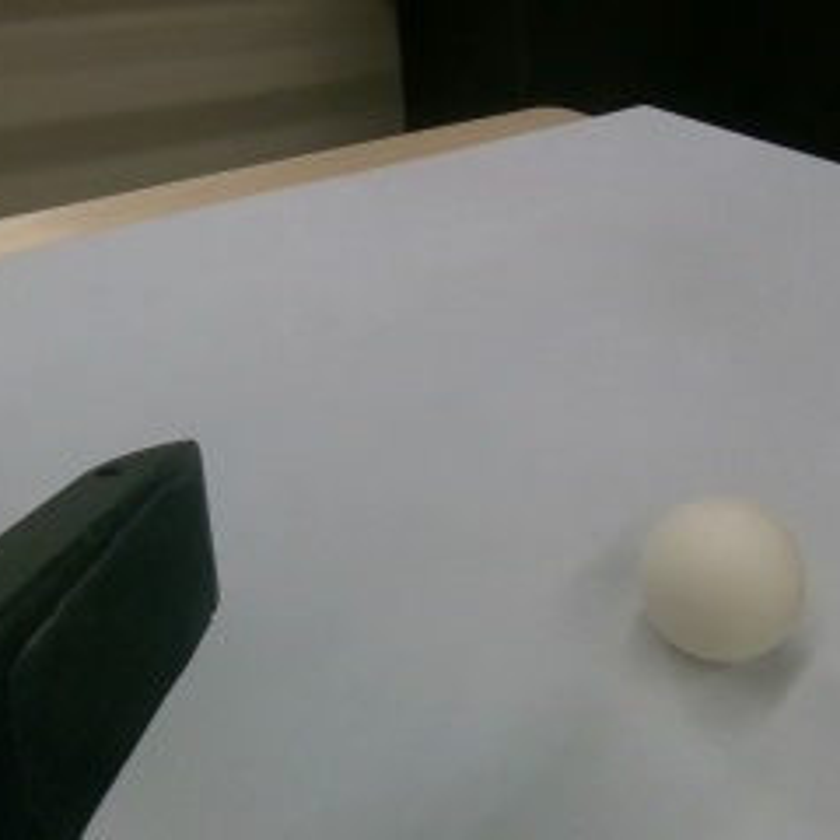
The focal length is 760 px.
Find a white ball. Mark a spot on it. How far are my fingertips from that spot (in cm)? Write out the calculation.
Where the fingertips would meet: at (558, 470), depth ≈ 11.4 cm
White ball: at (722, 575), depth ≈ 17.5 cm
Forward = object depth − fingertip depth = 17.5 − 11.4 = 6.1 cm
Right of the fingertips ≈ 4.3 cm
Down from the fingertips ≈ 2.8 cm
Total distance = √(forward² + right² + down²) = √(6.1² + 4.3² + 2.8²) = 8.0 cm
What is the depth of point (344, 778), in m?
0.17
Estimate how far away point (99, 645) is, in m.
0.07
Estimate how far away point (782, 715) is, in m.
0.18
